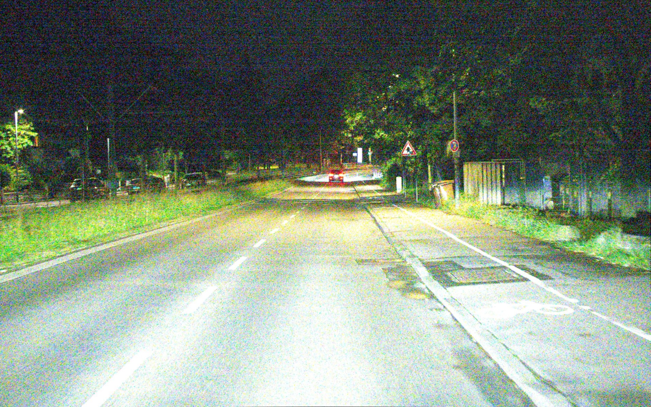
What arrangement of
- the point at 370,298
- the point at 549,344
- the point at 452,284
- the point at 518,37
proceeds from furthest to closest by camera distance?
the point at 518,37 → the point at 452,284 → the point at 370,298 → the point at 549,344

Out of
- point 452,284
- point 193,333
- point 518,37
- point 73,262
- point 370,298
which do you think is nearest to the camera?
point 193,333

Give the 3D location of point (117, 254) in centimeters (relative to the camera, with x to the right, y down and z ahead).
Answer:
(-386, 103, 2173)

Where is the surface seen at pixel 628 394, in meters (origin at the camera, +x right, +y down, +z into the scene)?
(1.99, 1.27, 7.57)

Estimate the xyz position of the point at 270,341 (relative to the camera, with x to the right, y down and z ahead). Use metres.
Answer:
(-0.49, 1.30, 10.74)

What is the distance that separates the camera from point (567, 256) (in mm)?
19510

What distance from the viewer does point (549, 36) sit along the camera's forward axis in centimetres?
2684

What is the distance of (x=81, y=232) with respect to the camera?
2436 cm

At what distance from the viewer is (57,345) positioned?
10.4 m

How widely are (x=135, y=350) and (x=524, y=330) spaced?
3.72m

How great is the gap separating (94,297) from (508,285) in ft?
17.5

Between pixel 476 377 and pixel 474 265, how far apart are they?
9.14 metres

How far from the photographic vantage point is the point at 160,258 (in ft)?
67.9

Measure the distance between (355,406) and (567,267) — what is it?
10143mm

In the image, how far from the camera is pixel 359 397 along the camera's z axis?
26.6 feet

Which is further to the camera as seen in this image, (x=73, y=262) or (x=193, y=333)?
(x=73, y=262)

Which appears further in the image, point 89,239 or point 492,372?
point 89,239

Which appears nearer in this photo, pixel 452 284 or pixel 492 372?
pixel 492 372

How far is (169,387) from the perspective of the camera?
837 cm

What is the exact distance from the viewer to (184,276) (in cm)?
1719

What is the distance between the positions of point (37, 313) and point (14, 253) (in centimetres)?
677

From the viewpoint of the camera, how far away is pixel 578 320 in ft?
38.1

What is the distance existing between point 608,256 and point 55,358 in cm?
1174
